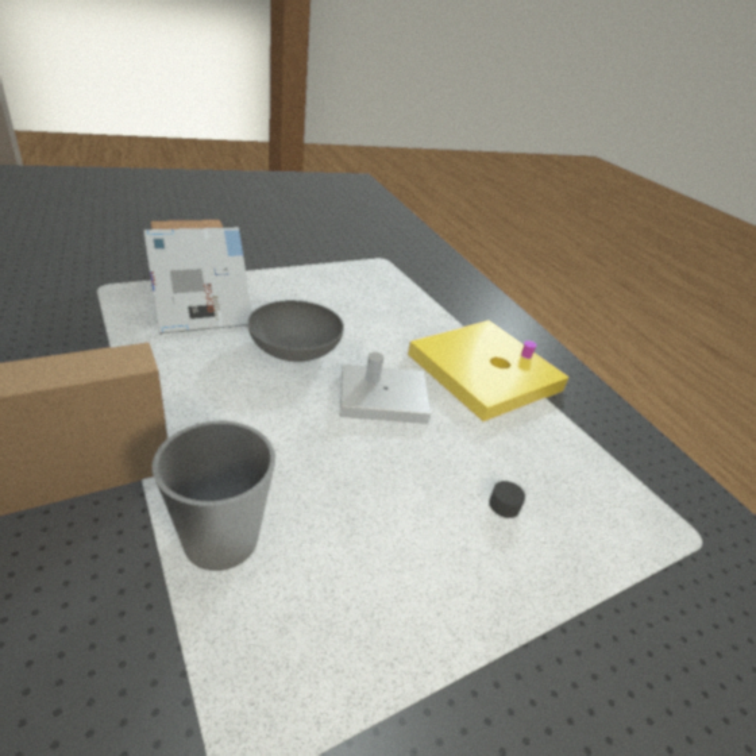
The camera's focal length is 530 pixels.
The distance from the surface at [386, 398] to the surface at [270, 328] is 16.4 cm.
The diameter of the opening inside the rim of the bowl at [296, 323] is 9.5 cm.
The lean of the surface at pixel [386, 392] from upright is 89°.
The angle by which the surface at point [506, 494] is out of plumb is 89°.
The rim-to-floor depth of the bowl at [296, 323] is 3.1 cm.
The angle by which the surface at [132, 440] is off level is 90°.
